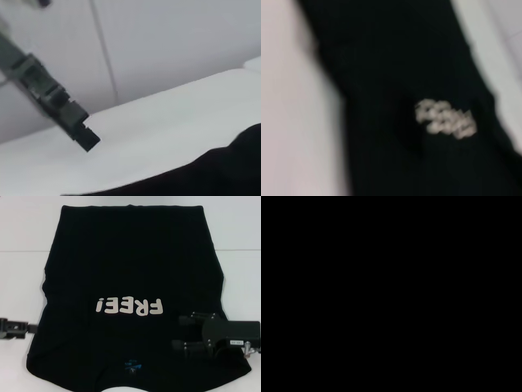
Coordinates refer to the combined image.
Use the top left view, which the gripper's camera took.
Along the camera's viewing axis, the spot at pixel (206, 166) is 0.52 m out.
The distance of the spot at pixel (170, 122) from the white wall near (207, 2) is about 0.29 m.
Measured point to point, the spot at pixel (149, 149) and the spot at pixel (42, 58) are 0.30 m apart.
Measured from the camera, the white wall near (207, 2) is 0.88 m away.
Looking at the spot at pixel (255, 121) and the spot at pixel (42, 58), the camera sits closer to the spot at pixel (255, 121).
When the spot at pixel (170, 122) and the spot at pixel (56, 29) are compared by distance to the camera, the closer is the spot at pixel (170, 122).
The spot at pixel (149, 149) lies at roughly 0.61 m from the camera.
